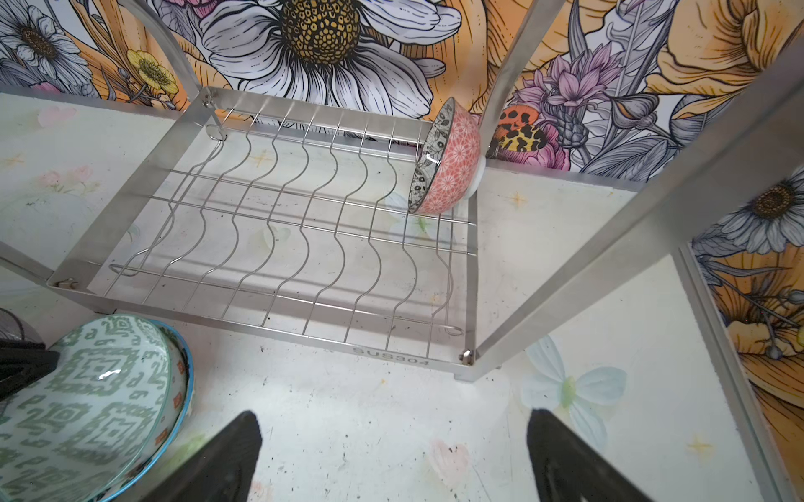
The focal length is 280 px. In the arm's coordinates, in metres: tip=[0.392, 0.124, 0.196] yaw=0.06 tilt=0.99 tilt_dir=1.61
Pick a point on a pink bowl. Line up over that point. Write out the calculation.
Pink bowl: pixel (462, 152)
Spot straight below the gripper: (383, 434)
Error right in the picture ≈ 0.069 m
Error up in the picture ≈ 0.211 m
Picture right, in the arm's axes = (cos(yaw), sin(yaw)) = (cos(0.06), sin(0.06)) = (0.998, 0.060)
Picture up, in the arm's axes = (-sin(yaw), cos(yaw)) = (-0.060, 0.998)
Move = error right · picture right + error up · picture up = 0.069 · (0.998, 0.060) + 0.211 · (-0.060, 0.998) = (0.056, 0.215) m
Target = tip + move = (0.392, 0.124) + (0.056, 0.215) = (0.448, 0.339) m
Distance to move = √(0.056² + 0.215²) = 0.222 m
Lined up before the move (within 0.02 m)? 0.222 ≥ 0.02, so no
